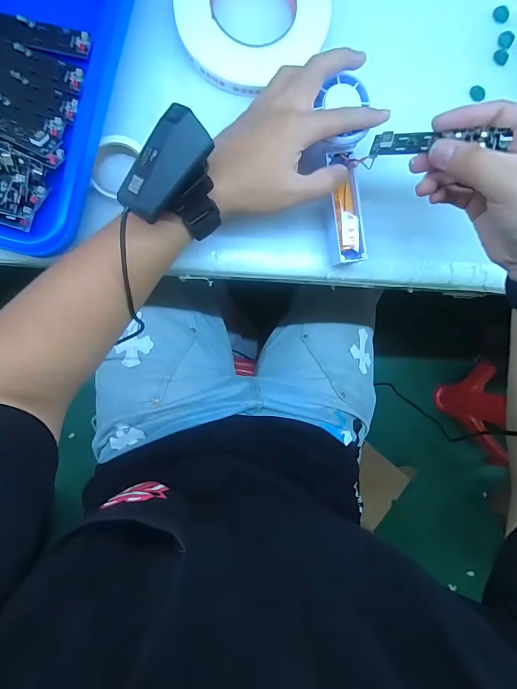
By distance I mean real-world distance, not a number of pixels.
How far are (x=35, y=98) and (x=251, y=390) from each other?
0.374 metres

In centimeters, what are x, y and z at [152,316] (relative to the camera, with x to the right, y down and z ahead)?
(-14.7, -3.9, 48.6)

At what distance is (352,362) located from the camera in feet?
1.819

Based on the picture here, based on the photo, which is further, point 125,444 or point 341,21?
point 125,444

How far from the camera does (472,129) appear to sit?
0.250 meters

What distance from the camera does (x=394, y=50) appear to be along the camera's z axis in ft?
1.219

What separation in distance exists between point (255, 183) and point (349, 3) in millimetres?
267

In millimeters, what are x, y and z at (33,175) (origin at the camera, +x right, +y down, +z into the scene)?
(-181, -135, 281)

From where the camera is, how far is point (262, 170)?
0.267 m

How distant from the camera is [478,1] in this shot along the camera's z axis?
0.358 m

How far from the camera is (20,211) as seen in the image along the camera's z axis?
28.2 centimetres

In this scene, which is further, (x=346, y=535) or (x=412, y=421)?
(x=412, y=421)

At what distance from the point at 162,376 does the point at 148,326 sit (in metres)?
0.071

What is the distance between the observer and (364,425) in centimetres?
54.7

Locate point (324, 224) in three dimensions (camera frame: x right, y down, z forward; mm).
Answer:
(63, -116, 337)

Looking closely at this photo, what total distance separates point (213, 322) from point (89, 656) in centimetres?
43.1

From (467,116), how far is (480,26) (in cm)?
21.0

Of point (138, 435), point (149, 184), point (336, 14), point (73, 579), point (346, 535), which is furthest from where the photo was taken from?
point (138, 435)

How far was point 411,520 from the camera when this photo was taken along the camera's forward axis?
50.44 inches

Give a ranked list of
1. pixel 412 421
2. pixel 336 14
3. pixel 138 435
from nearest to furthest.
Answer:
pixel 336 14 → pixel 138 435 → pixel 412 421

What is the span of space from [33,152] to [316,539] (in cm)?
37.8

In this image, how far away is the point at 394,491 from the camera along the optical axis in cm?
110.9
